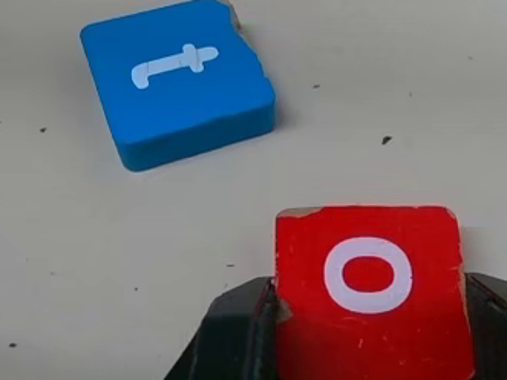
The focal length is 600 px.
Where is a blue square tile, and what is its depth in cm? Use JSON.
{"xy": [186, 89], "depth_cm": 11.6}
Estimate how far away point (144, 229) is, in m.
0.113
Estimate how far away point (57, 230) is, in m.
0.112
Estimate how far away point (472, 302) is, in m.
0.091
